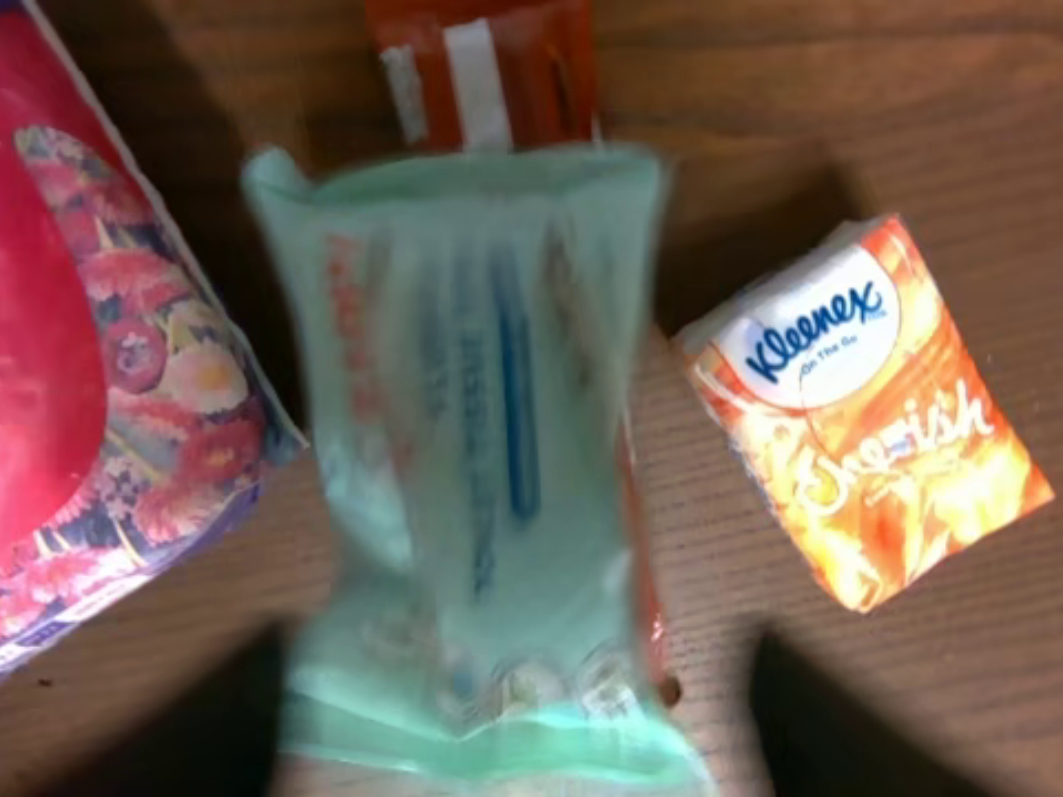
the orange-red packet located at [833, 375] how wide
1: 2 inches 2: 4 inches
1

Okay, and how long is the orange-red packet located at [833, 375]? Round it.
3 inches

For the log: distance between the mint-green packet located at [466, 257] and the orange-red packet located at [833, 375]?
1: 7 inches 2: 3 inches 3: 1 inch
2

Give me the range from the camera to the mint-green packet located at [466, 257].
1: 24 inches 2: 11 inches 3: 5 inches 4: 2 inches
3

